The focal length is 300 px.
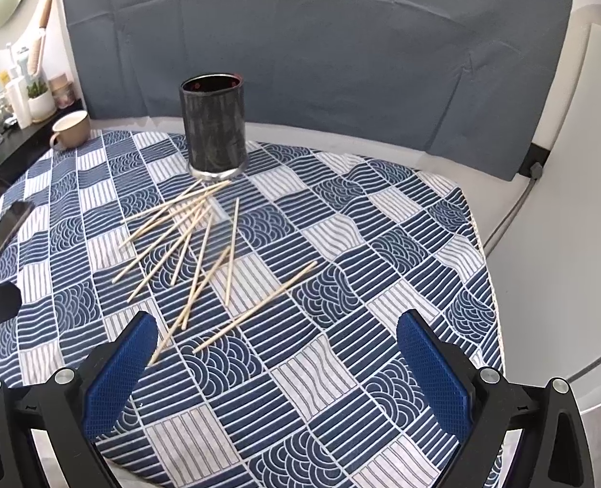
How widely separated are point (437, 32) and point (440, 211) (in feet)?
1.109

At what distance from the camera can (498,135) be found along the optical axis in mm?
519

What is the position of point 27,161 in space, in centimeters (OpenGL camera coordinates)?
(-67.0, 19.9, -47.9)

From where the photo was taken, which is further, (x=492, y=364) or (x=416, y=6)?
(x=416, y=6)

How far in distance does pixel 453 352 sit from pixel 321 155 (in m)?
0.528

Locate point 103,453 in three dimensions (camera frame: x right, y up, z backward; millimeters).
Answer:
(-193, -220, -196)

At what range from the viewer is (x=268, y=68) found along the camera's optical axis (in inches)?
20.40

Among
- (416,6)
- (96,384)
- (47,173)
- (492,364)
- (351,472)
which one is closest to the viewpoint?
(96,384)

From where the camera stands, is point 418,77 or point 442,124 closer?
point 418,77

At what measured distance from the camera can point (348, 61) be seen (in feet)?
1.592

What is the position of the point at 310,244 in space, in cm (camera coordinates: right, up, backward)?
(1.4, -0.1, -41.5)

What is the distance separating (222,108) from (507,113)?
0.574 metres

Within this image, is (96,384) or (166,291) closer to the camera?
(96,384)

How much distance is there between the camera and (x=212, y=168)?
47.8 cm

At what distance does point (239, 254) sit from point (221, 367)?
15.6 centimetres

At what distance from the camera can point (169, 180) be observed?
0.482 metres

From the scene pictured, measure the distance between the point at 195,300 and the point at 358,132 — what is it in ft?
1.568

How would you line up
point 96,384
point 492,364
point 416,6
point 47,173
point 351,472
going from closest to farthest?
point 96,384 < point 351,472 < point 492,364 < point 416,6 < point 47,173

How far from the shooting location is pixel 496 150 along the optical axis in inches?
21.52

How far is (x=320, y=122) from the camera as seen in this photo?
59.8cm

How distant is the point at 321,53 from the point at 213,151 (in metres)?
0.283

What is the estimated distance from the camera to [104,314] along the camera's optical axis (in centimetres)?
30.5

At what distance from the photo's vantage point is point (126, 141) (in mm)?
567
